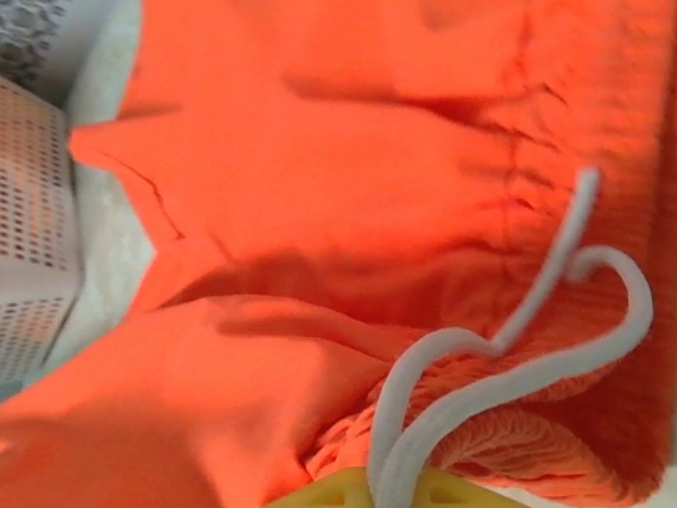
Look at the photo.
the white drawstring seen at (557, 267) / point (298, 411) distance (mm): 93
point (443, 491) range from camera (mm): 79
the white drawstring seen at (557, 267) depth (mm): 164
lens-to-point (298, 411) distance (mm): 187
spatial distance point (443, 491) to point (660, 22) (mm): 143
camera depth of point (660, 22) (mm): 155
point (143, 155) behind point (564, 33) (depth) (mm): 267
